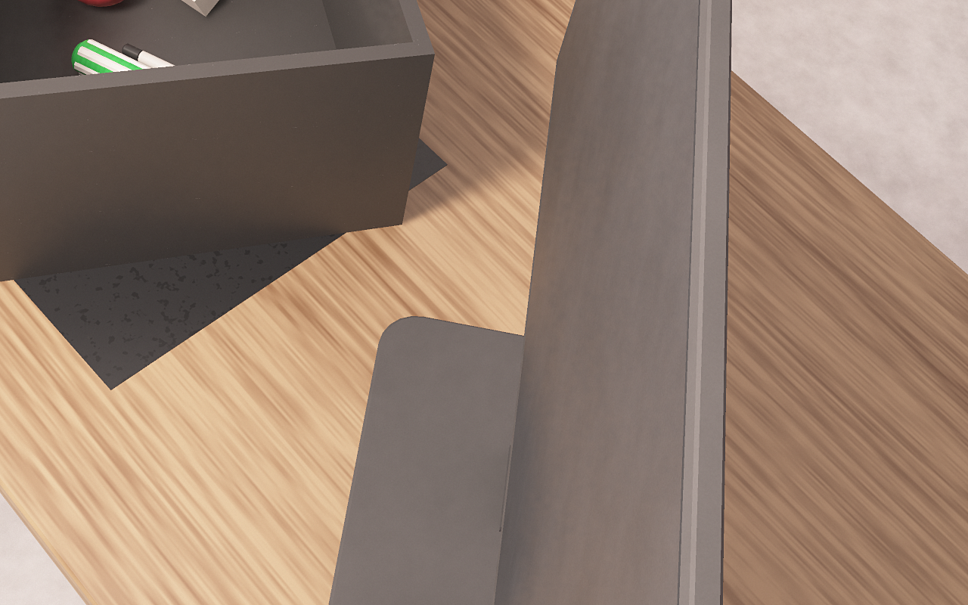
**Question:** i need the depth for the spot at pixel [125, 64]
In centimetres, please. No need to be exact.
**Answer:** 85 centimeters

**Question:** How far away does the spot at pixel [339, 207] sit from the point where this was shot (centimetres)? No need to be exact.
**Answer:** 81 centimeters

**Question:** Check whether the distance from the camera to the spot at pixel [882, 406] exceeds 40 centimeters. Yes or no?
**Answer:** yes

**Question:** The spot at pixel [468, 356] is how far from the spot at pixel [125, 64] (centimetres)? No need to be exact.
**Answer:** 31 centimeters

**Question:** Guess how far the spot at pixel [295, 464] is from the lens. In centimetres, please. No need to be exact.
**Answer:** 75 centimeters

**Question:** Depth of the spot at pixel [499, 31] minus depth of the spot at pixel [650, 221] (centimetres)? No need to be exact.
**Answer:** 55 centimeters

